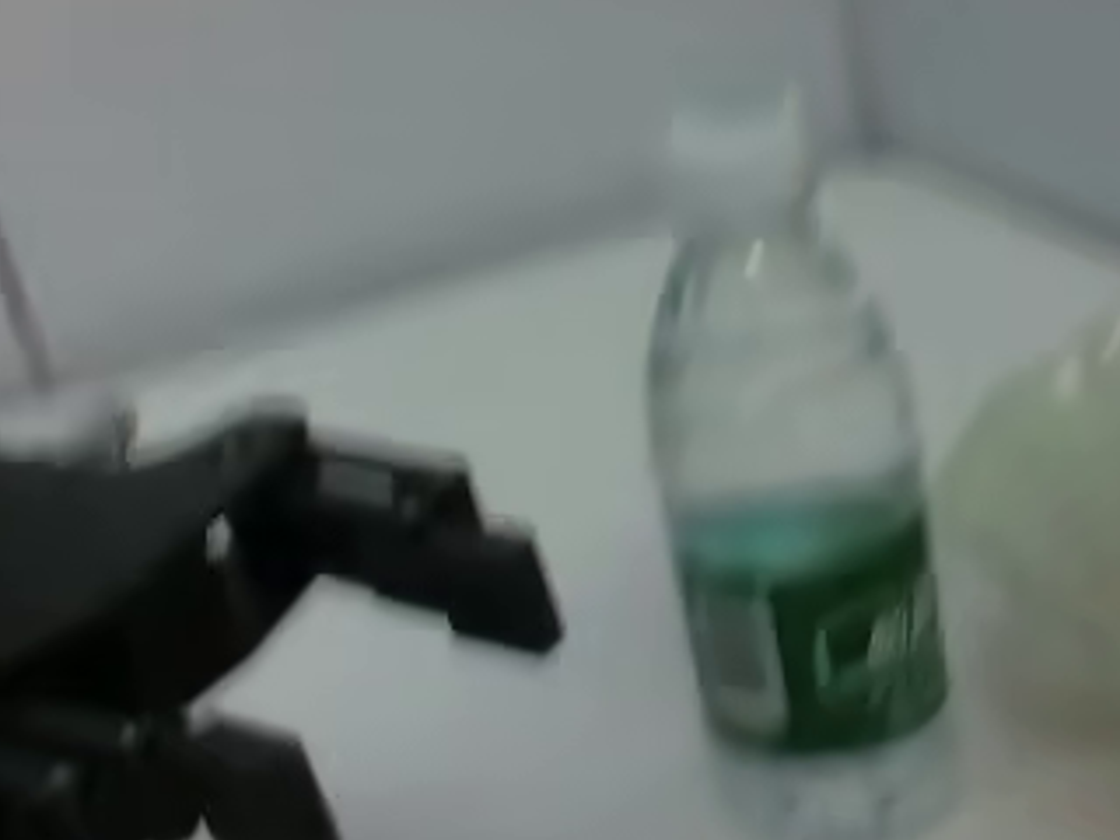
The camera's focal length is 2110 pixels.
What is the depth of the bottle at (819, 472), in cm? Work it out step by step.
True size ~ 5.8 cm
Endpoints: (661, 499), (917, 457)
Size in the image = sqrt((917 - 661)**2 + (499 - 457)**2) = 259 px
Distance = focal length * true size / size in the image = 2110 * 5.8 / 259 = 47.3 cm
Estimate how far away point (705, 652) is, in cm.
49.4
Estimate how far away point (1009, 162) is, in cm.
86.0
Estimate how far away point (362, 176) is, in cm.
91.1
